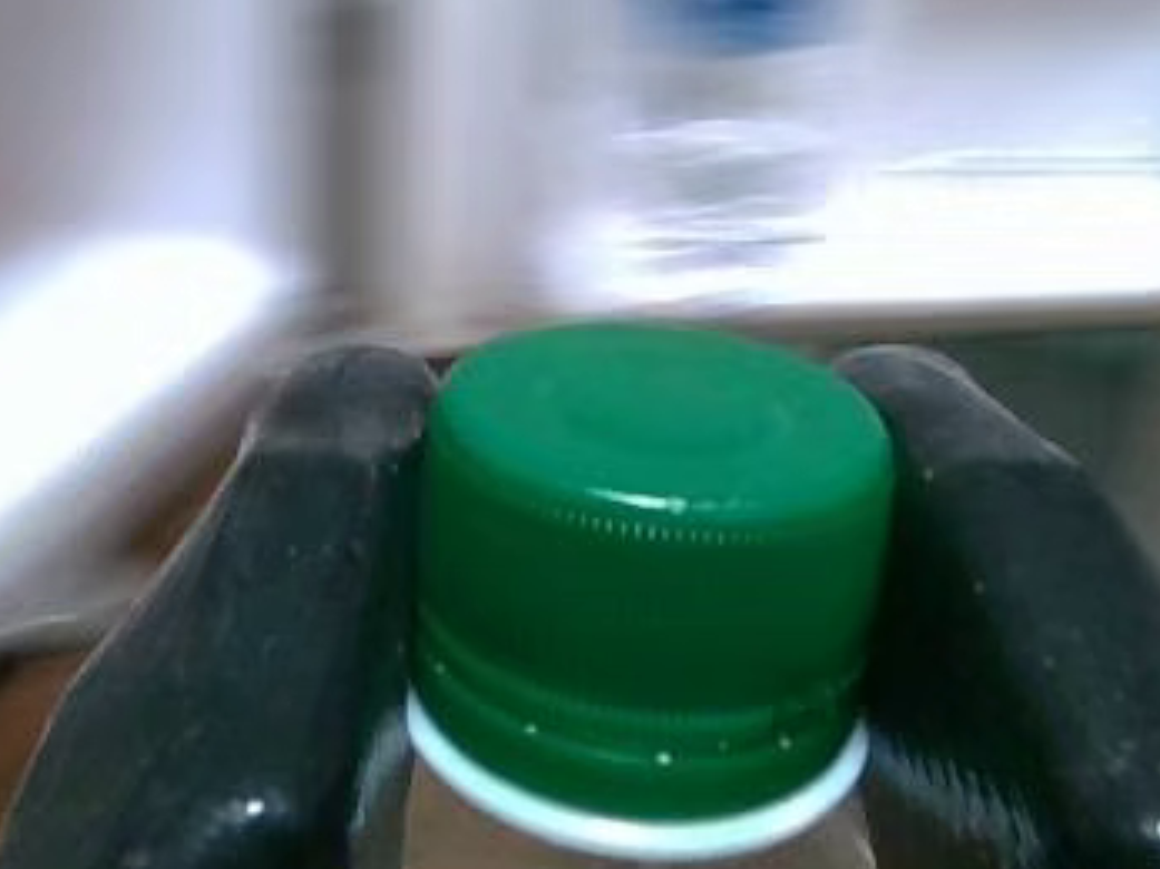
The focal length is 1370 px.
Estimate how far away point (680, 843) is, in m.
0.073
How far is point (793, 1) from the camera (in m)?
0.480
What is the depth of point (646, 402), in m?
0.080
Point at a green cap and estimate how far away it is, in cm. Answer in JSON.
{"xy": [653, 563], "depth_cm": 6.9}
